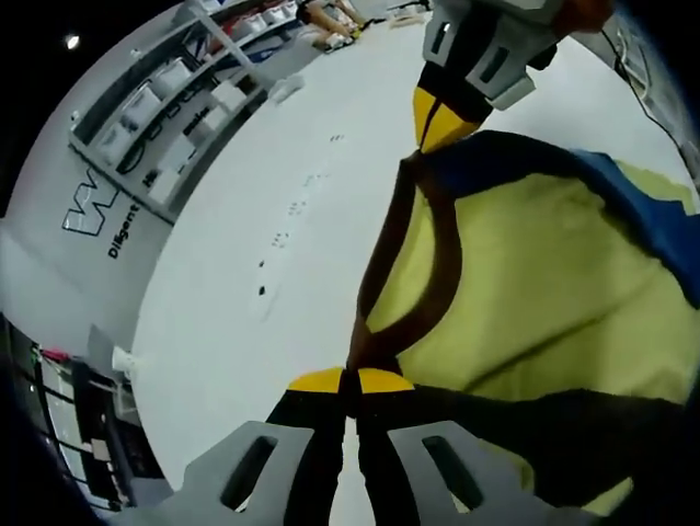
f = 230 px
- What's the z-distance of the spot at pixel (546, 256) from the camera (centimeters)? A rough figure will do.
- 11 cm
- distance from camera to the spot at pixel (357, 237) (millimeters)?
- 200 mm
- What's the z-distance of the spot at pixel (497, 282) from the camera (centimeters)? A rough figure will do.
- 12 cm
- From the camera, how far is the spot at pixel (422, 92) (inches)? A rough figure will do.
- 5 in
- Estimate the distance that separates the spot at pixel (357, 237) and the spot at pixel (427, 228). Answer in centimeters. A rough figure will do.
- 6 cm
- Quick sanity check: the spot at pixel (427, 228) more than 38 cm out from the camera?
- no
